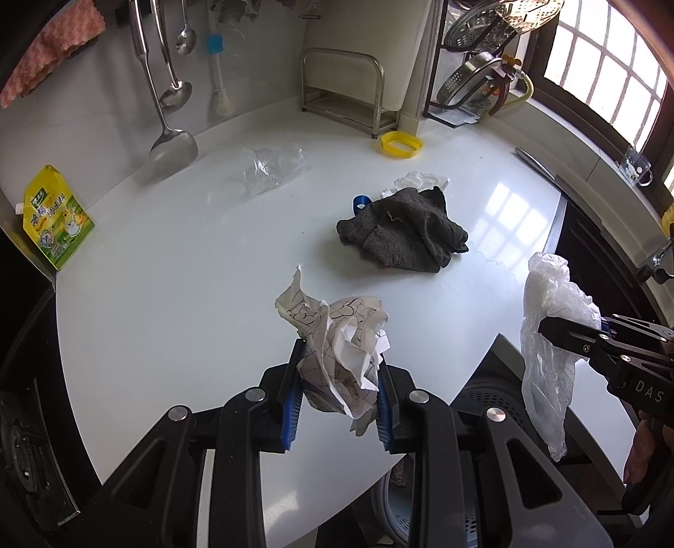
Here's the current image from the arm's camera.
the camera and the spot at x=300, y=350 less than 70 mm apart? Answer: no
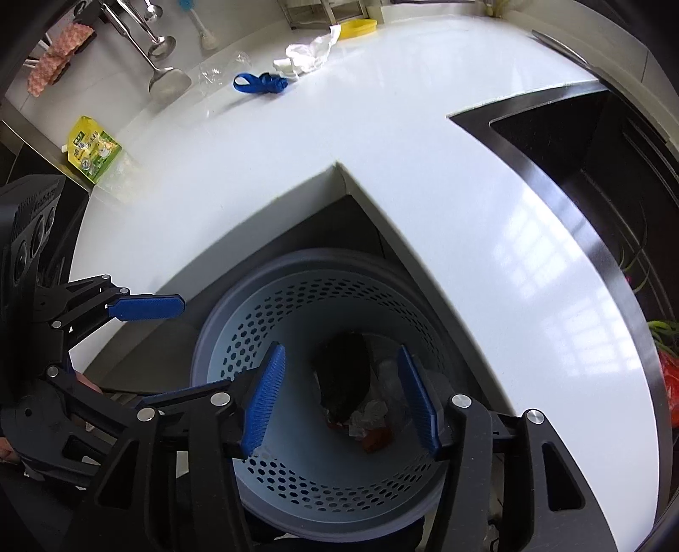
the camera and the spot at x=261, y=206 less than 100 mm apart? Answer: no
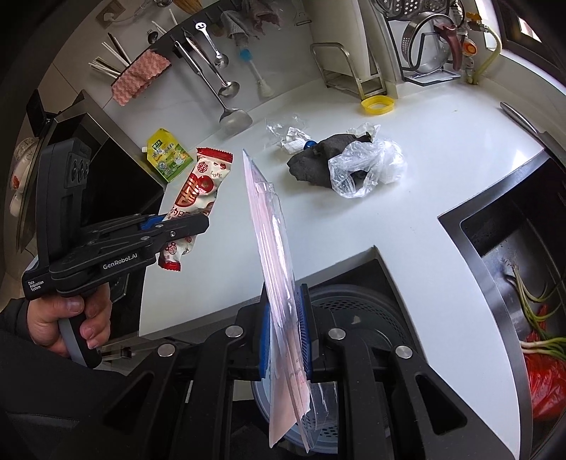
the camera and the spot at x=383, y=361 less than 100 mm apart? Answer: yes
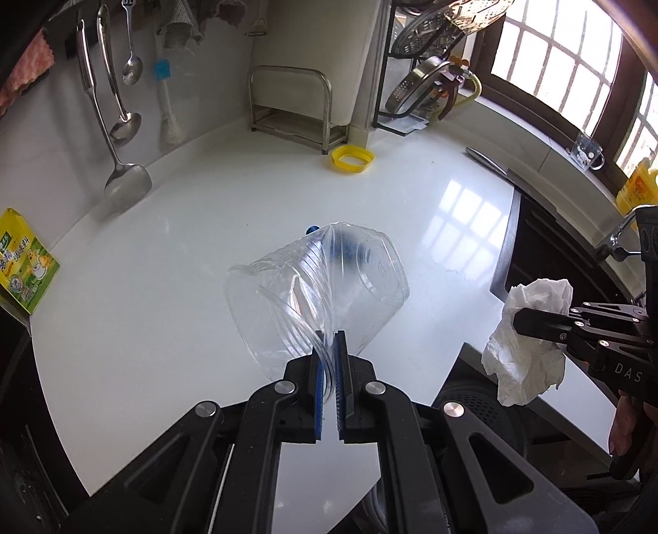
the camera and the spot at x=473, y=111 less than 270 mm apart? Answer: no
